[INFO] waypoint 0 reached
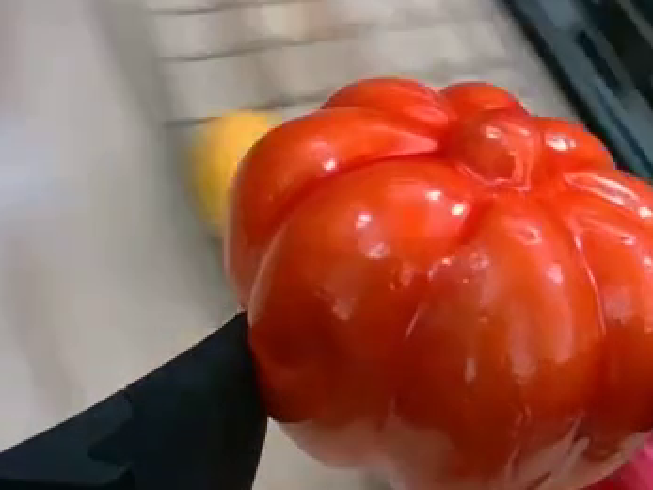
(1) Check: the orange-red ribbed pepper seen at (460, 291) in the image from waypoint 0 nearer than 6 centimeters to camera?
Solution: no
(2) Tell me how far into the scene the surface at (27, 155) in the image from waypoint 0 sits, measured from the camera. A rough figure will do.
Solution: about 34 centimeters
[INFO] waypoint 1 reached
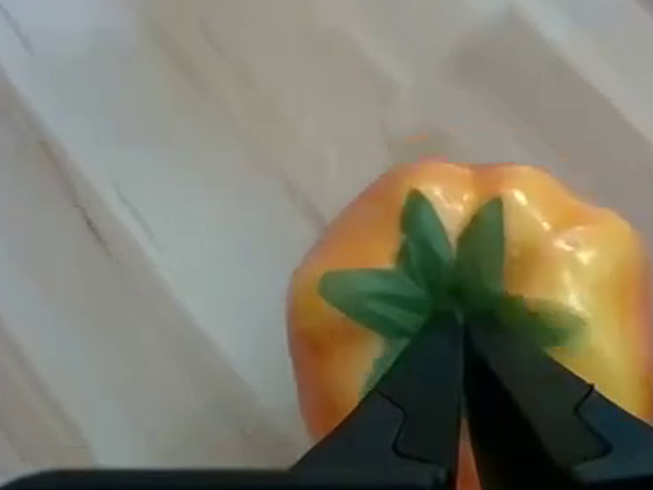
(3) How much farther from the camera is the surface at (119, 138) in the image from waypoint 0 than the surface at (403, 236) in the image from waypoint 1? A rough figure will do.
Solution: 23 centimeters
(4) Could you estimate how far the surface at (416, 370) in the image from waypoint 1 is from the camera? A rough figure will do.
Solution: about 8 centimeters
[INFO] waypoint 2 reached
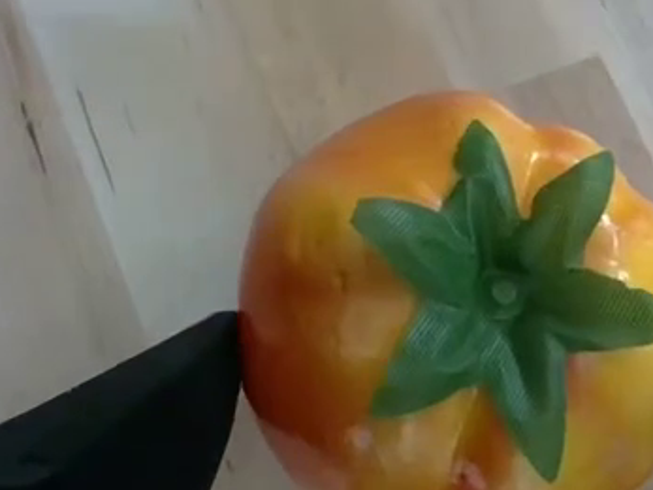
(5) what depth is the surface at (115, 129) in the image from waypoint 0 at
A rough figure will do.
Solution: about 35 centimeters
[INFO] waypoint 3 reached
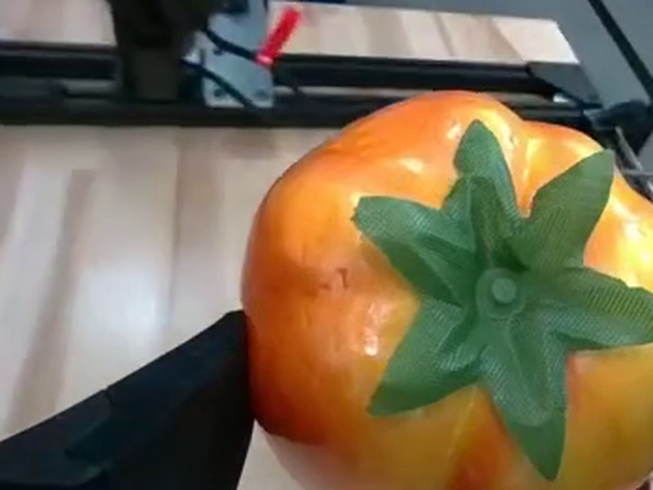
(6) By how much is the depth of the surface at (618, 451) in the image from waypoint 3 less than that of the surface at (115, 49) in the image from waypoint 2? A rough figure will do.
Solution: 7 centimeters
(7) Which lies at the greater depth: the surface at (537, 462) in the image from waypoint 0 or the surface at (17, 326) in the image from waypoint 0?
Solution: the surface at (17, 326) in the image from waypoint 0
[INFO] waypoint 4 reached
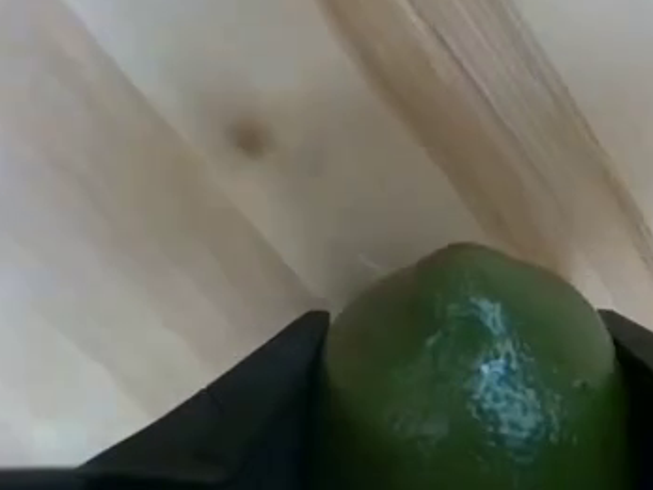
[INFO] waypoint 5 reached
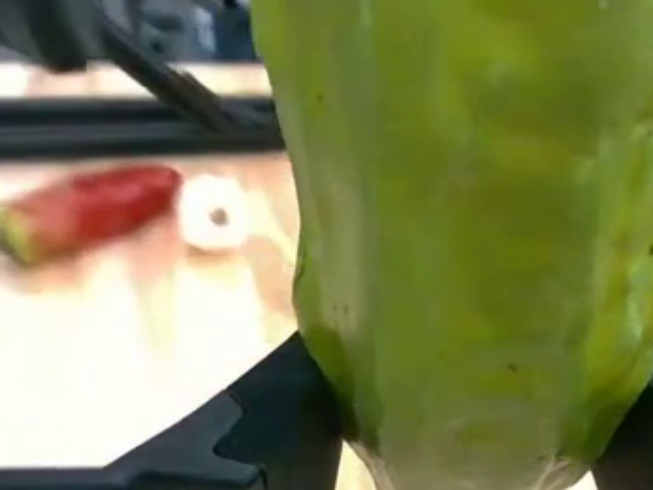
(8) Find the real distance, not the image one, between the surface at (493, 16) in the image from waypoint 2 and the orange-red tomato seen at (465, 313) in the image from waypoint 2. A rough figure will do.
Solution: about 11 centimeters
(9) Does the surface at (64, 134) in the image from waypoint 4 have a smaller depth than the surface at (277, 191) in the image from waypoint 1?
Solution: yes
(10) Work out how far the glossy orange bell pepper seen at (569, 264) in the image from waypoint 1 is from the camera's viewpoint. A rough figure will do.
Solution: about 11 centimeters
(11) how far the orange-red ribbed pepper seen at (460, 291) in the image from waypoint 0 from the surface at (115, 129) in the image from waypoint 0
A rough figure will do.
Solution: about 31 centimeters
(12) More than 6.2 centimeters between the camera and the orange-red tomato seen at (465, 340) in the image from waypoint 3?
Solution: yes
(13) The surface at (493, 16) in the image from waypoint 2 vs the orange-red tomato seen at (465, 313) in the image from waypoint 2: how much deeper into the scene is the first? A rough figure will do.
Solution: about 8 centimeters
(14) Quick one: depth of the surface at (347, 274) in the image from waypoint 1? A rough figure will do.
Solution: about 12 centimeters
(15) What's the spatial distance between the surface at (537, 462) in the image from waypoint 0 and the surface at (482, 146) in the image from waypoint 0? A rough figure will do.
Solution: about 5 centimeters
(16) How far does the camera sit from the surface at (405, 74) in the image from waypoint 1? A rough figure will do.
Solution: about 19 centimeters
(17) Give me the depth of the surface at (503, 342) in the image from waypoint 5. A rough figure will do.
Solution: about 6 centimeters
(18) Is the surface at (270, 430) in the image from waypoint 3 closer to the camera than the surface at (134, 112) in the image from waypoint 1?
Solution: yes
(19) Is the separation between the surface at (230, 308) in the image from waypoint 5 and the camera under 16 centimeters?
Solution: no
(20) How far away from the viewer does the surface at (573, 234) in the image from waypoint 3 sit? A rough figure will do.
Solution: about 8 centimeters
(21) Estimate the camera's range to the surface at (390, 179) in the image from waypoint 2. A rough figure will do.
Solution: about 9 centimeters
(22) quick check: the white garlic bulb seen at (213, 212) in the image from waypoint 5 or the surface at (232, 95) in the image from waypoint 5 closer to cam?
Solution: the white garlic bulb seen at (213, 212) in the image from waypoint 5
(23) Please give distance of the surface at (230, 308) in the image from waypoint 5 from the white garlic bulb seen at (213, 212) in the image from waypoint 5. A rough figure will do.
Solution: about 6 centimeters
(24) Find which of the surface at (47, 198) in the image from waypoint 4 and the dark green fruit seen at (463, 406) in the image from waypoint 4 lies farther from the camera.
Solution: the surface at (47, 198) in the image from waypoint 4
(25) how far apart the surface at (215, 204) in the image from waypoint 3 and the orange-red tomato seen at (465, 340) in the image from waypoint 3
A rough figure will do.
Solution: about 38 centimeters
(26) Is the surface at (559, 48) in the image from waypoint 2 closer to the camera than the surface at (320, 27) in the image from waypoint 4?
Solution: no
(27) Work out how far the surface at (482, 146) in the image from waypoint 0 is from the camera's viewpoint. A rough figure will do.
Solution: about 9 centimeters
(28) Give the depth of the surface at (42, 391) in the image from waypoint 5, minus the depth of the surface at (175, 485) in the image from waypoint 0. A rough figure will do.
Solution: 26 centimeters
